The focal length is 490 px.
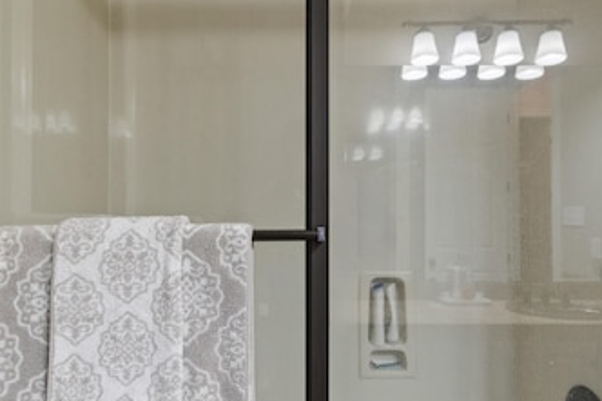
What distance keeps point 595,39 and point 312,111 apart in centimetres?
72

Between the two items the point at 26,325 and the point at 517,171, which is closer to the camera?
the point at 26,325

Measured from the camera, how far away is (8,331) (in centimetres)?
74

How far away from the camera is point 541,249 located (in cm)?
111

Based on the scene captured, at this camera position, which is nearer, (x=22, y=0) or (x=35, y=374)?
(x=35, y=374)

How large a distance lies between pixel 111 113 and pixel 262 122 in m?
0.42

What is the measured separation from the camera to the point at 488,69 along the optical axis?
1.25 meters

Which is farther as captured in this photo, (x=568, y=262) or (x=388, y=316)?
(x=388, y=316)

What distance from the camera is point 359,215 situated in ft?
4.33

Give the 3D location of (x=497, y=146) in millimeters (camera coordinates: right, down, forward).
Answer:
(497, -133, 1233)

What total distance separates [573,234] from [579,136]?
22 centimetres

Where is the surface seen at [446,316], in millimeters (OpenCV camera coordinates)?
(388, 311, 1265)

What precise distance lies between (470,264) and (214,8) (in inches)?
38.3

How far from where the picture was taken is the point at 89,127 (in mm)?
1317

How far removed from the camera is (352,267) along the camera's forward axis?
51.0 inches

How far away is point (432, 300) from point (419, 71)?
2.00ft

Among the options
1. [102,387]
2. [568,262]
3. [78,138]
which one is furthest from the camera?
[78,138]

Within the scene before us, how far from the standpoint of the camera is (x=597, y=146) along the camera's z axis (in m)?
1.07

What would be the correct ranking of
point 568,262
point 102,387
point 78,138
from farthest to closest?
point 78,138, point 568,262, point 102,387

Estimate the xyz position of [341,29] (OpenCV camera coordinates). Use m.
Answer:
(0.11, -0.46, 1.35)

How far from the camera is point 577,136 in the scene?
1111 mm

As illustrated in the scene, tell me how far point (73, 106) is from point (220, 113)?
371 mm

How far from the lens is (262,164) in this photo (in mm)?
1322
